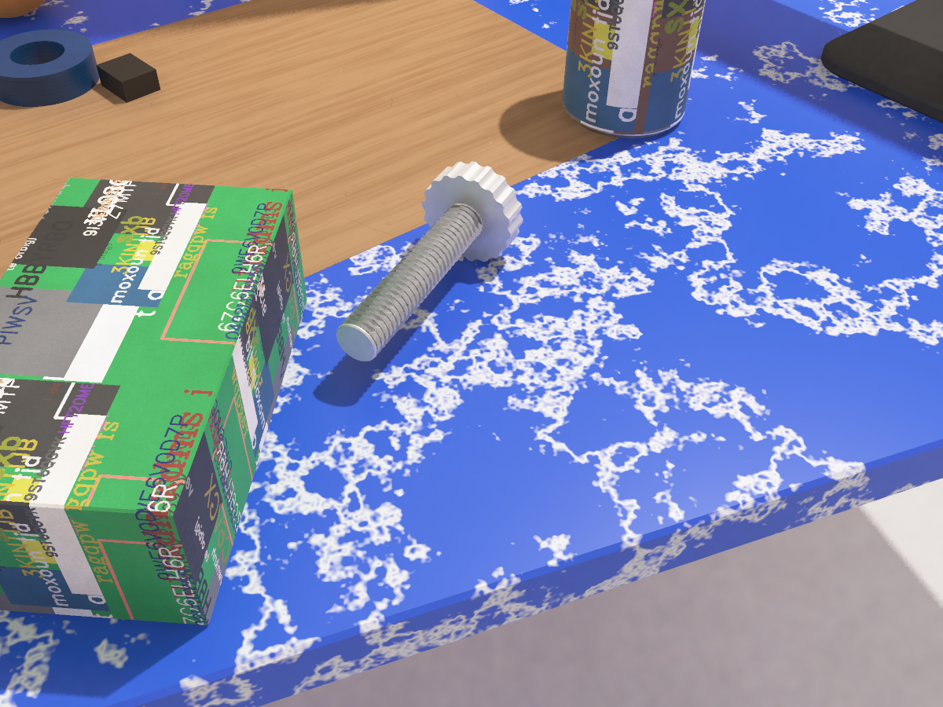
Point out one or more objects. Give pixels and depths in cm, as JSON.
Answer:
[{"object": "box", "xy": [139, 392], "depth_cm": 32.0}]

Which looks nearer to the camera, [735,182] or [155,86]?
[735,182]

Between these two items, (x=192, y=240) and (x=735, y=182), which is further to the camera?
(x=735, y=182)

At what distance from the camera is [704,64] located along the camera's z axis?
632 millimetres

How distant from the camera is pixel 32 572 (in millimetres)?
312

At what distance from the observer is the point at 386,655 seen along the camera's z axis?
1.132 feet

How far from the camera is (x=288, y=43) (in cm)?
64.3

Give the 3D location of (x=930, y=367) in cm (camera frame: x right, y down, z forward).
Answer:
(20.4, 0.6, 42.6)

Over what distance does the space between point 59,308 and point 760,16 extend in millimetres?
538

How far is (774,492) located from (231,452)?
0.679 feet

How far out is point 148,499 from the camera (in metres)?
0.288

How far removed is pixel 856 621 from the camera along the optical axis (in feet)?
3.488

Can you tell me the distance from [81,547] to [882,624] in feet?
3.229

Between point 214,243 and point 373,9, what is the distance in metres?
0.367

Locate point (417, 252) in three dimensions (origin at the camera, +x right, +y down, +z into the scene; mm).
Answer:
(-24, -45, 427)

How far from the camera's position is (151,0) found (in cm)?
69.0

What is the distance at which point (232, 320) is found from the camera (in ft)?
1.139
